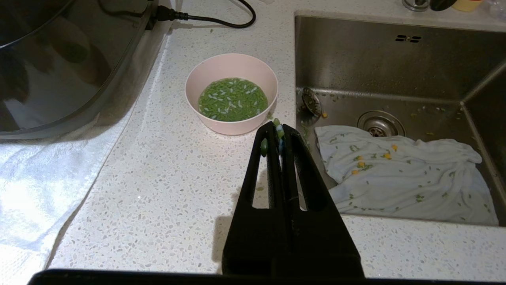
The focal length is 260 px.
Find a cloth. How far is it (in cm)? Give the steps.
Location: (404, 178)
Opposite edges: (325, 168), (484, 181)
Span in the image = √((484 - 325)² + (181 - 168)²) = 160 px
Physical span ≈ 35.7 cm
Depth = focal length × physical span / span in the image = 260 × 35.7 / 160 = 58.0 cm
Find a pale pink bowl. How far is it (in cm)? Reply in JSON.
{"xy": [225, 65], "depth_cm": 37.5}
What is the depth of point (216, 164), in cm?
32.4
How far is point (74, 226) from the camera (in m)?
0.28
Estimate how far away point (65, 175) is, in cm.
30.6
